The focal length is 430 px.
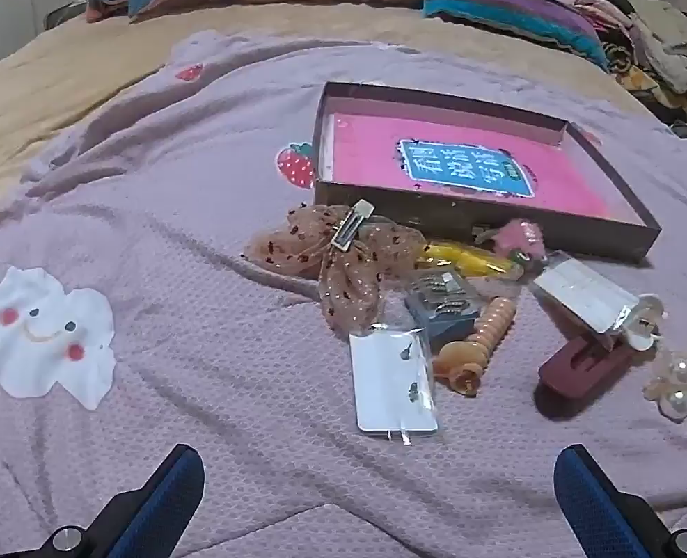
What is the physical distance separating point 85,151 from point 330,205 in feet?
0.89

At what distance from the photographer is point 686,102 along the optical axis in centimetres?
134.2

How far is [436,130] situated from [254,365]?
1.157ft

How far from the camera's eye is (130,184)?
34.8 centimetres

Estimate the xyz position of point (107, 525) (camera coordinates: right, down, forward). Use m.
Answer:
(-0.050, 0.048, 0.068)

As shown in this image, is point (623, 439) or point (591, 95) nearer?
point (623, 439)

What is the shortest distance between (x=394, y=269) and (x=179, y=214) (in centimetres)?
17.1

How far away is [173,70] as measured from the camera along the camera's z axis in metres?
0.52

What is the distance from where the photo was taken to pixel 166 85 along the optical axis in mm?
457

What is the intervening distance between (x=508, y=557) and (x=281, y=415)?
0.437 ft

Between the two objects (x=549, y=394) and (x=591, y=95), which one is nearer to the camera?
(x=549, y=394)

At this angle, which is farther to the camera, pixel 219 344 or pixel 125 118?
pixel 125 118

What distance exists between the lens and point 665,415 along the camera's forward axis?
0.704 feet

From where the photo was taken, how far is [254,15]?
0.97 meters

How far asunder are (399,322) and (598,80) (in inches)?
42.09

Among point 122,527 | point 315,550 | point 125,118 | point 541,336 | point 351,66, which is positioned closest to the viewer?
point 122,527

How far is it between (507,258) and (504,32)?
1.17 metres

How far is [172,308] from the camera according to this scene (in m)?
0.25

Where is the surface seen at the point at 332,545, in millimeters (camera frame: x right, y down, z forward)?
(-7, 116, 163)

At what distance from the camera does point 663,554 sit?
0.166 feet

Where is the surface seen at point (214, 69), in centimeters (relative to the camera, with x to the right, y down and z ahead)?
(-18.0, -29.3, 52.5)

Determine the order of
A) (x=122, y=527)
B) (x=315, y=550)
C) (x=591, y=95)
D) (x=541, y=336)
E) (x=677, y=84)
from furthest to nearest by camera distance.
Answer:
(x=677, y=84) → (x=591, y=95) → (x=541, y=336) → (x=315, y=550) → (x=122, y=527)

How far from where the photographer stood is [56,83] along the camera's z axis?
0.63 metres
